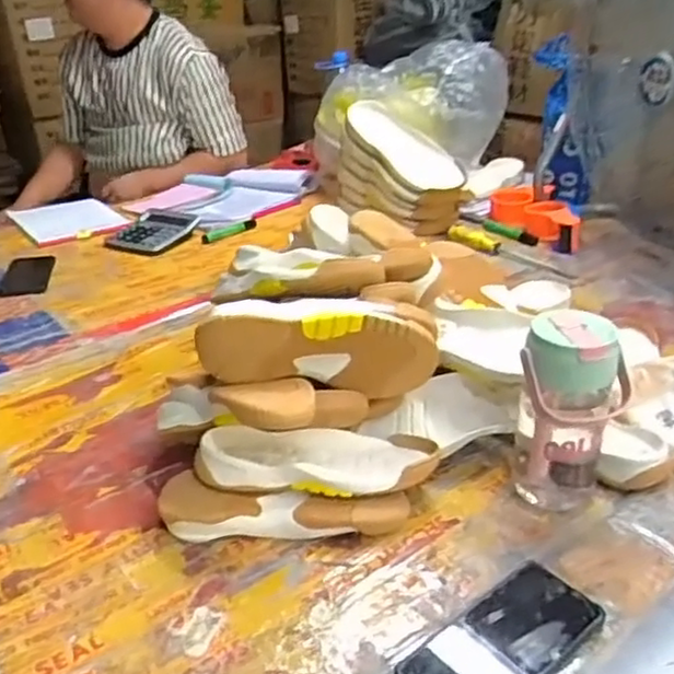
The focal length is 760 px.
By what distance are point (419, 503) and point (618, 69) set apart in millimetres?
947

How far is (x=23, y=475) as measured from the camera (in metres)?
0.803

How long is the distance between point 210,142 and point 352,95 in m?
0.460

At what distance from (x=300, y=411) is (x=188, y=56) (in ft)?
4.457

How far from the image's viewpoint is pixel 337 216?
1.026 meters

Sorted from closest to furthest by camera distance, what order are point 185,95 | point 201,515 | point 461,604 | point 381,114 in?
point 461,604 < point 201,515 < point 381,114 < point 185,95

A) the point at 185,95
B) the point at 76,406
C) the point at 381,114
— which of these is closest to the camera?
the point at 76,406

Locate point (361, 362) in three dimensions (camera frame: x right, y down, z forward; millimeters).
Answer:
(24, 25, 736)

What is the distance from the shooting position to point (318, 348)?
0.726 meters

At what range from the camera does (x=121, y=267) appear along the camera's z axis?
1.356 m

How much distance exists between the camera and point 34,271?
1350mm

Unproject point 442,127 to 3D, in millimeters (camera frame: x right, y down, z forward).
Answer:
(222, -441, 1595)

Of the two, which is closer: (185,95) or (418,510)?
(418,510)

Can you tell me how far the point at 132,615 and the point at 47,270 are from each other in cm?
88.3

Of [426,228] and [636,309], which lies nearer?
[636,309]

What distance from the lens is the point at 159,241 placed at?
1439mm

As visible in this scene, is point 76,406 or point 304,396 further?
point 76,406

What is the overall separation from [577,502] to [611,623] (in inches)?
7.04

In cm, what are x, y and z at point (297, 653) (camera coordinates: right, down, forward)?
(-3.1, 24.8, 58.9)

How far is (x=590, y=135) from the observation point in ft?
4.603

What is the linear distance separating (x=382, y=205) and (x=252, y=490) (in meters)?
0.881

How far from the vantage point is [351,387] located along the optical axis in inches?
29.46

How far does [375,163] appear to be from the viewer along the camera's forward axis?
57.72 inches
